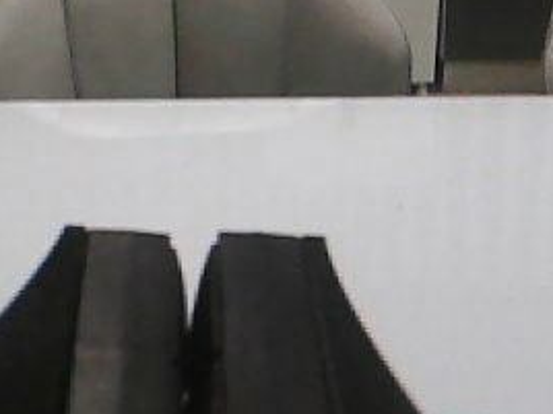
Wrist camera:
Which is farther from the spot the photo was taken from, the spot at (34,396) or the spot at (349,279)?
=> the spot at (349,279)
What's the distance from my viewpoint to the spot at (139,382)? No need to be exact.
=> approx. 4 inches
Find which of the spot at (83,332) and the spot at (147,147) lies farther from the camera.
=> the spot at (147,147)
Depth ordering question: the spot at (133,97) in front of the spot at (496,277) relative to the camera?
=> no
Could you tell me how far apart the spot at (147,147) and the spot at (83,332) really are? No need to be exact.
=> approx. 28 inches
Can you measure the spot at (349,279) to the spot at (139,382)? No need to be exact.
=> approx. 20 inches
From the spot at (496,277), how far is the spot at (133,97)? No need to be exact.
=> approx. 25 inches
